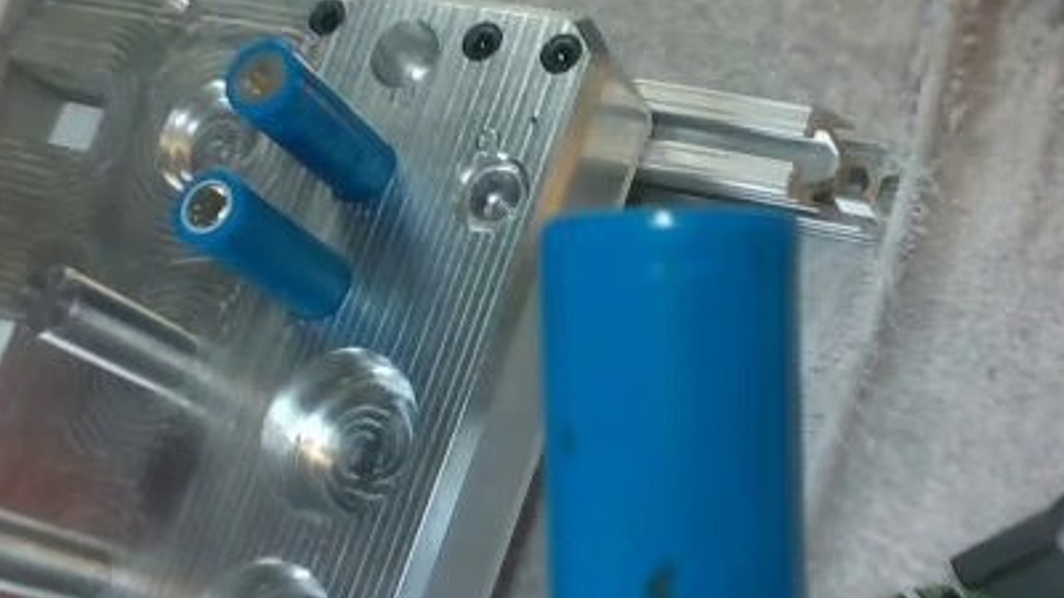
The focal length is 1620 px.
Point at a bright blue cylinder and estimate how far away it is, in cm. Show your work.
Position in the image: (222, 219)
Endpoints: (243, 276), (283, 214)
Span in the image = √((283 - 243)² + (276 - 214)²) = 74 px
True span ≈ 1.6 cm
Distance = focal length × true span / span in the image = 1620 × 1.6 / 74 = 35.0 cm
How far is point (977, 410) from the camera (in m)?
0.366
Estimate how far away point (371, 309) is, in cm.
36.5
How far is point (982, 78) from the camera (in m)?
0.390
